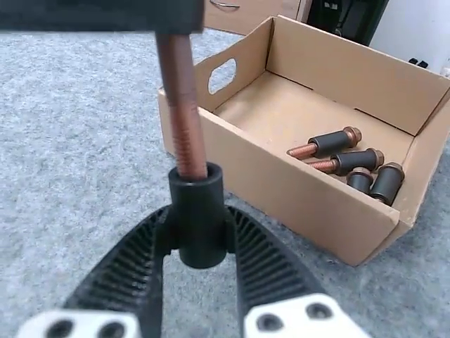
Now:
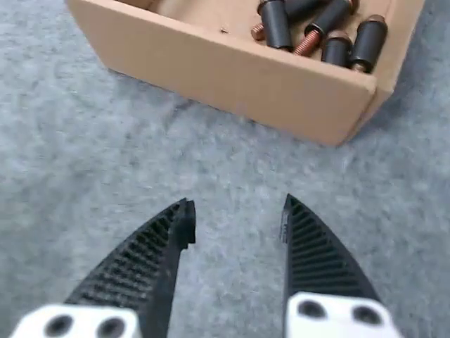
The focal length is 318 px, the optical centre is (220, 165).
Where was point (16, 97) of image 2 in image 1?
[85, 156]
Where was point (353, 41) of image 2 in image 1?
[374, 179]
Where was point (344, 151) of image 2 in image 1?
[362, 272]
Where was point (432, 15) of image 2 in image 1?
[441, 175]
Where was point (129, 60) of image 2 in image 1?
hidden
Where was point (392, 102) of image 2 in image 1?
[405, 239]
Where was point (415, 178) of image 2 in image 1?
[425, 313]
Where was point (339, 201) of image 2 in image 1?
[354, 318]
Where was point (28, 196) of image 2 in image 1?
[70, 242]
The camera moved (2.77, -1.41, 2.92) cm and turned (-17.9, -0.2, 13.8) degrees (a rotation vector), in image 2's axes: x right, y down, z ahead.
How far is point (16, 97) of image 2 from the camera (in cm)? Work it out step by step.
In image 1: (85, 156)
Lens distortion: small
With the camera's turn undone = (85, 156) rotated by (17.9, 0.2, -13.8) degrees = (70, 88)
Parallax in x = 70 − 16 = 54 px
Pixels from centre = 70 − 220 = -150 px
Depth = (focal length × move right − pixels from centre × move ahead) ÷ parallax = (318 × 2.77 − (-150) × 2.92) ÷ 54 = (880.86 − (-438)) ÷ 54 = 1318.86 ÷ 54 = 24.4 cm
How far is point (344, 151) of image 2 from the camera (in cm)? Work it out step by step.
In image 1: (362, 272)
Lens distortion: small
With the camera's turn undone = (362, 272) rotated by (17.9, 0.2, -13.8) degrees = (367, 135)
Parallax in x = 367 − 344 = 23 px
Pixels from centre = 367 − 220 = 147 px
Depth = (focal length × move right − pixels from centre × move ahead) ÷ parallax = (318 × 2.77 − 147 × 2.92) ÷ 23 = (880.86 − 429.24) ÷ 23 = 451.62 ÷ 23 = 19.6 cm
